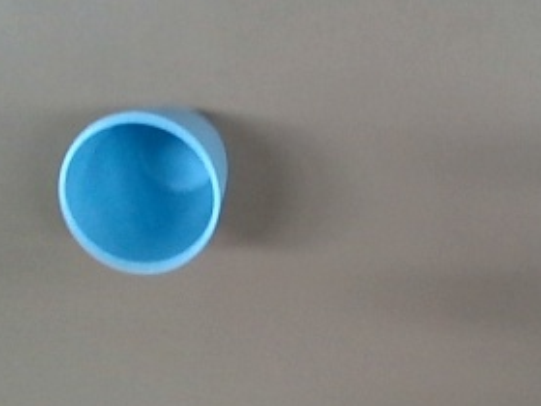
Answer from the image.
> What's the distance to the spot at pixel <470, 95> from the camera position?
0.448 m.
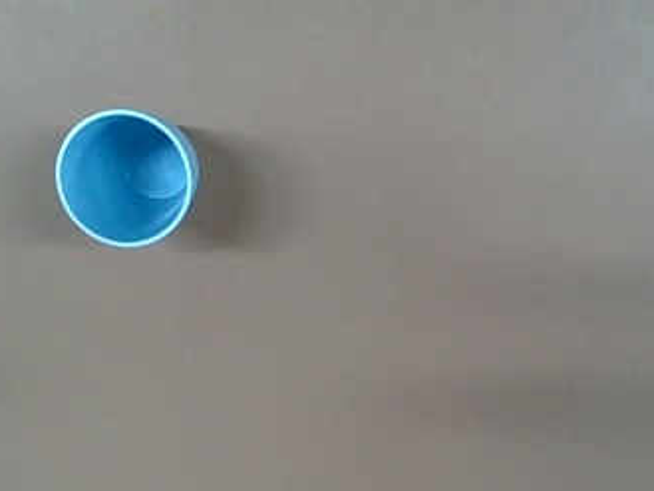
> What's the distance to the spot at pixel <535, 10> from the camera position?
0.536 m.
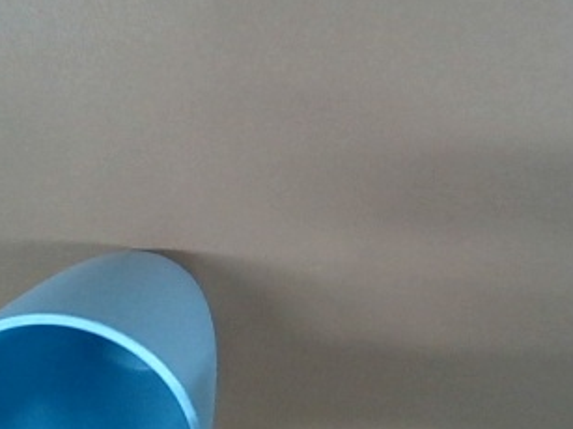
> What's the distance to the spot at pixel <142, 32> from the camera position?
0.267 m.
